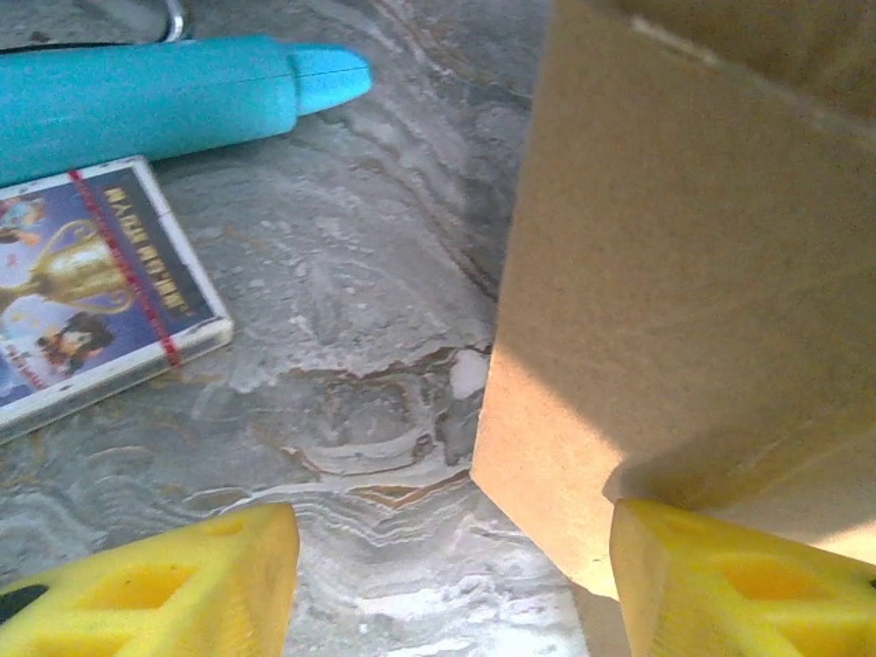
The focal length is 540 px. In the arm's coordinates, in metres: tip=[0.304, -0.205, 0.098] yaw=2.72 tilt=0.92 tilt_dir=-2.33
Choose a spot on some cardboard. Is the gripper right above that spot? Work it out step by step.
Cardboard: at (686, 349)
Where the gripper would land: (346, 542)
Offset right in the image ≈ 0.013 m
Offset up in the image ≈ 0.020 m
Image right, in the arm's axes = (cos(yaw), sin(yaw)) = (cos(2.72), sin(2.72)) = (-0.912, 0.409)
Image up, in the arm's axes = (-sin(yaw), cos(yaw)) = (-0.409, -0.912)
Move = offset right × image right + offset up × image up = 0.013 × (-0.912, 0.409) + 0.020 × (-0.409, -0.912) = (-0.020, -0.013) m
New position = tip + move = (0.304, -0.205) + (-0.020, -0.013) = (0.284, -0.218) m
Length of the move = √((-0.020)² + (-0.013)²) = 0.024 m
Lined up (within 0.02 m)? 0.024 ≥ 0.02, so no
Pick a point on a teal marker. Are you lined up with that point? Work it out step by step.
Teal marker: at (77, 106)
Where the gripper would land: (346, 542)
Offset right in the image ≈ -0.091 m
Offset up in the image ≈ 0.109 m
Image right, in the arm's axes = (cos(yaw), sin(yaw)) = (cos(2.72), sin(2.72)) = (-0.912, 0.409)
Image up, in the arm's axes = (-sin(yaw), cos(yaw)) = (-0.409, -0.912)
Move = offset right × image right + offset up × image up = -0.091 × (-0.912, 0.409) + 0.109 × (-0.409, -0.912) = (0.038, -0.137) m
New position = tip + move = (0.304, -0.205) + (0.038, -0.137) = (0.342, -0.342) m
Length of the move = √(0.038² + (-0.137)²) = 0.142 m
Lined up (within 0.02 m)? 0.142 ≥ 0.02, so no
